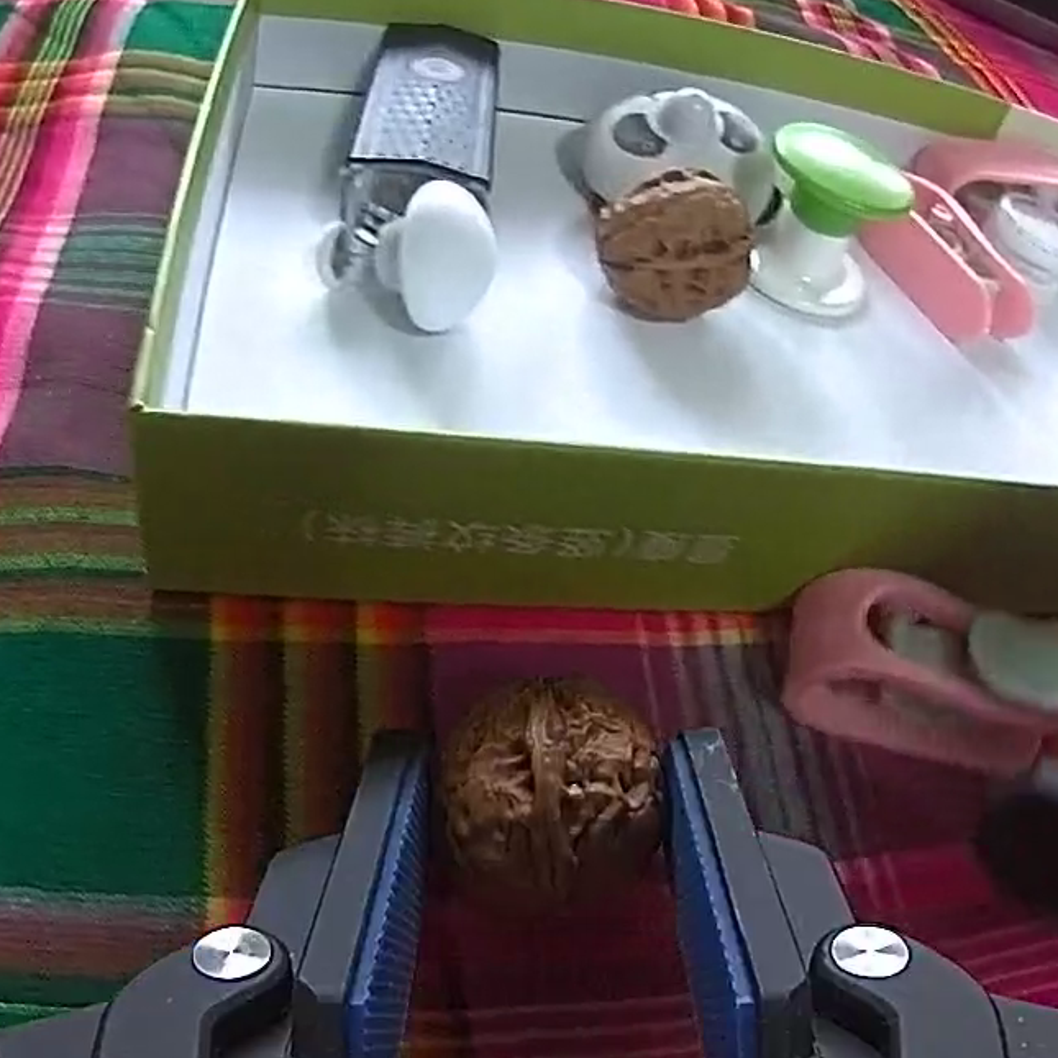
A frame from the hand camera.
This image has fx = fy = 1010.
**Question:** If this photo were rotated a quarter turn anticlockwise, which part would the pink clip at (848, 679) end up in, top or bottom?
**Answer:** Top.

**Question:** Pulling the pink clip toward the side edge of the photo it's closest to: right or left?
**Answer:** Right.

